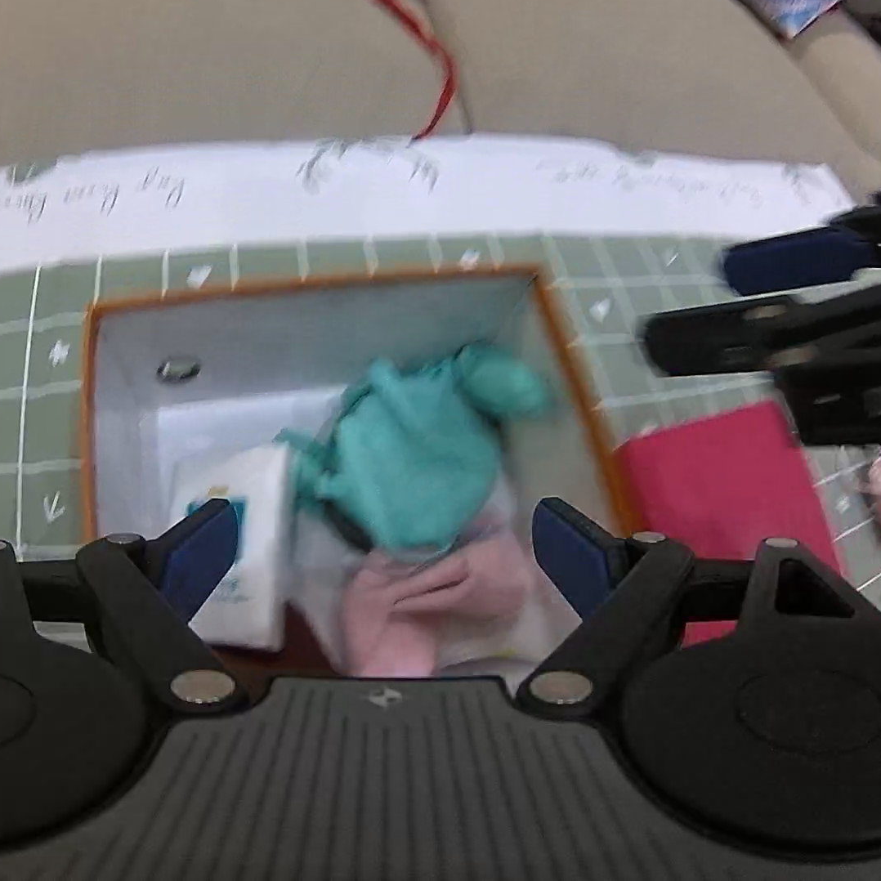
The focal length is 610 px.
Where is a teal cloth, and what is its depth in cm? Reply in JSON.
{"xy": [406, 462], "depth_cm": 30.3}
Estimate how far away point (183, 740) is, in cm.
4.9
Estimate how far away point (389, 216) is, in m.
0.436
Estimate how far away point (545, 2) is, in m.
0.628
